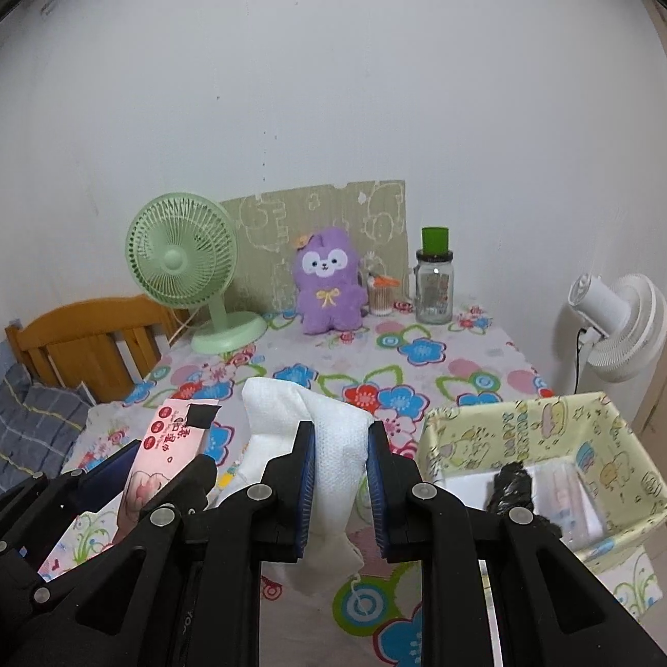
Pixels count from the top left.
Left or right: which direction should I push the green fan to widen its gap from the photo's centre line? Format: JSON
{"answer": "left"}

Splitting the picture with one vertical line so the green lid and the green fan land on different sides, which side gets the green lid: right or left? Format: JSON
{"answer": "right"}

